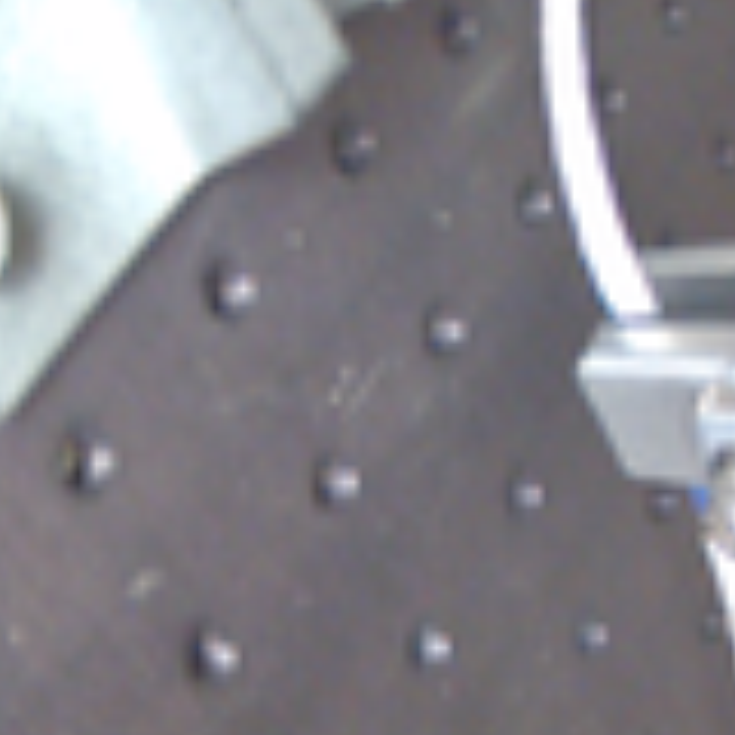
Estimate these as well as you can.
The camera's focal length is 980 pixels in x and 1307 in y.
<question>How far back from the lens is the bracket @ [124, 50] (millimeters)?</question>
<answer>Around 105 mm.</answer>
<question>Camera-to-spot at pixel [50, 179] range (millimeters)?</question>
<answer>It's about 102 mm away.</answer>
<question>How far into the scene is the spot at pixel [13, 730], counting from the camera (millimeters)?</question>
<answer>About 101 mm.</answer>
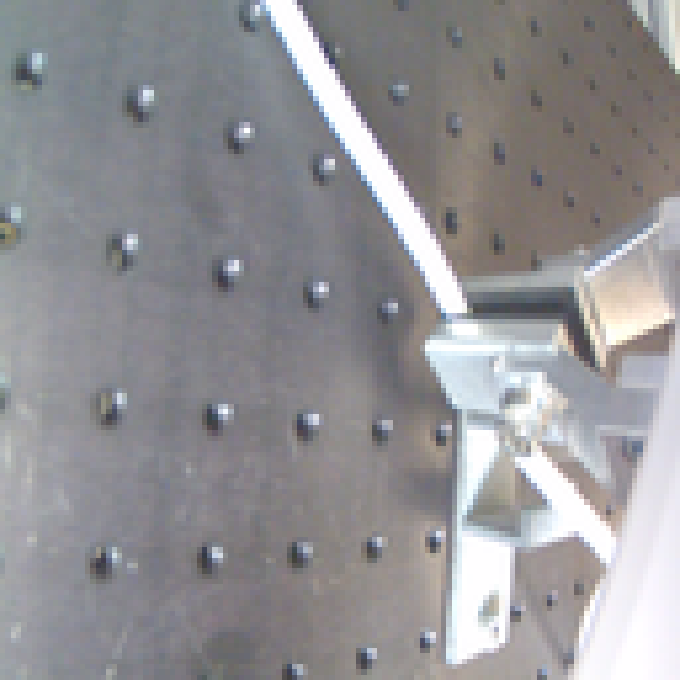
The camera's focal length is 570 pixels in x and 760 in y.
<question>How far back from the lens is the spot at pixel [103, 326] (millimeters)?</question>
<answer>Around 106 mm.</answer>
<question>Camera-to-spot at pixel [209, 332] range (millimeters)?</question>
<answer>It's about 120 mm away.</answer>
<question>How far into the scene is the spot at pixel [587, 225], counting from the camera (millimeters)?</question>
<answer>About 220 mm.</answer>
